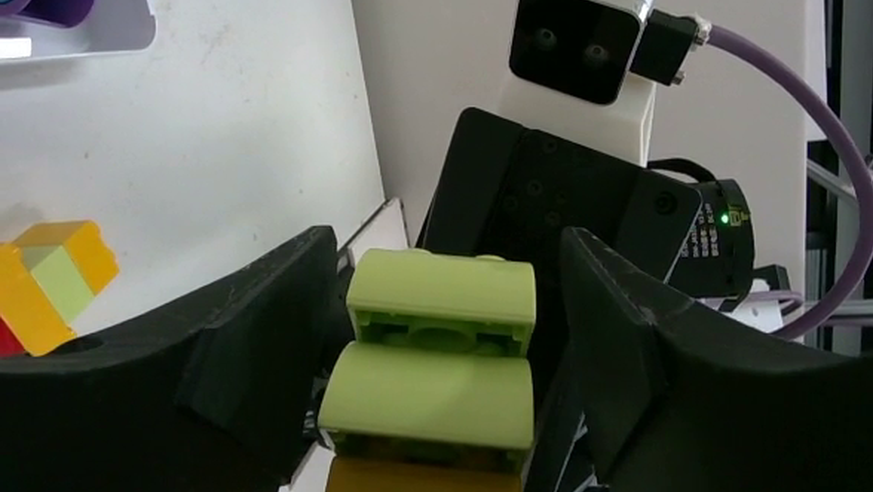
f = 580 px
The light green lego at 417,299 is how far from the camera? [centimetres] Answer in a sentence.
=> Along the camera's viewing axis, the light green lego at 417,299 is 10.0 cm out.
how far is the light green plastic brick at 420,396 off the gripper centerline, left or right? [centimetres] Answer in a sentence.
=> Lining my fingers up with the light green plastic brick at 420,396 takes a sideways move of 0.4 cm left.
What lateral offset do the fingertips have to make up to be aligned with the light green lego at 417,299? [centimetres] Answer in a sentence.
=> Laterally, the light green lego at 417,299 lies away from the gripper tips by 0.5 cm left.
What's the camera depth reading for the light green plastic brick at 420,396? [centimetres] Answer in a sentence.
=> The distance from the camera to the light green plastic brick at 420,396 is 9.4 cm.
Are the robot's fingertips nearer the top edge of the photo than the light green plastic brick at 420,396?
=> Yes.
